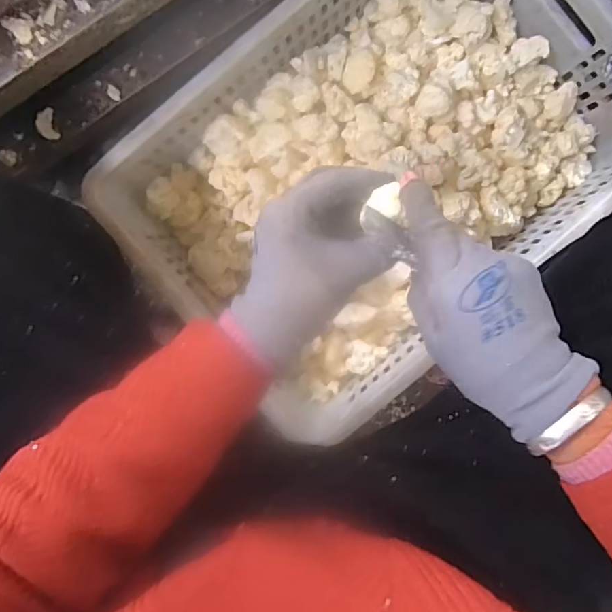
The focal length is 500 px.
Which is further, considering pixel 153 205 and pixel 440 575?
pixel 153 205

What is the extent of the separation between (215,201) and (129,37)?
0.182 m

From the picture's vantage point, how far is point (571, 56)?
1.660 ft

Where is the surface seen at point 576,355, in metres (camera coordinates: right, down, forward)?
(0.161, 0.029, 0.288)

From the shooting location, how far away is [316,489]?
384mm

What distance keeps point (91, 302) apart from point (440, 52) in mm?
457

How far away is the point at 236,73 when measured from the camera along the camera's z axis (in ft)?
1.601

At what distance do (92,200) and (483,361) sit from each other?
0.382m

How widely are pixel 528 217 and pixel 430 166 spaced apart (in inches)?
6.06

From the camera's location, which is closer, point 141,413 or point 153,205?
point 141,413

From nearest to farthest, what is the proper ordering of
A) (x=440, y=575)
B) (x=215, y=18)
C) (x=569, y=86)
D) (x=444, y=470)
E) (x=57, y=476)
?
(x=440, y=575) → (x=57, y=476) → (x=444, y=470) → (x=215, y=18) → (x=569, y=86)

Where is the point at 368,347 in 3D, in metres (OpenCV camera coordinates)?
(0.072, 0.043, 0.564)

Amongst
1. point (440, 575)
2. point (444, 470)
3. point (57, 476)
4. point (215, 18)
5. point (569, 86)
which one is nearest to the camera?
point (440, 575)

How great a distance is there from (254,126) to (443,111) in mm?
208

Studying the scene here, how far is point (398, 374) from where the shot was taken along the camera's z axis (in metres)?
0.497

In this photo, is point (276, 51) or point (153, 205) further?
point (153, 205)

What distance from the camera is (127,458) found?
29.2 centimetres

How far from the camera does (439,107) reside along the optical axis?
0.498m

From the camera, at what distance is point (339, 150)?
0.546 m

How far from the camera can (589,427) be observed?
269 millimetres

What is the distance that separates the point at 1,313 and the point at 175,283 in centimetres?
15.8

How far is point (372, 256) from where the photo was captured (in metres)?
0.303

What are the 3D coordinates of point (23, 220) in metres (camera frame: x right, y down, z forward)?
(-0.205, -0.065, 0.386)
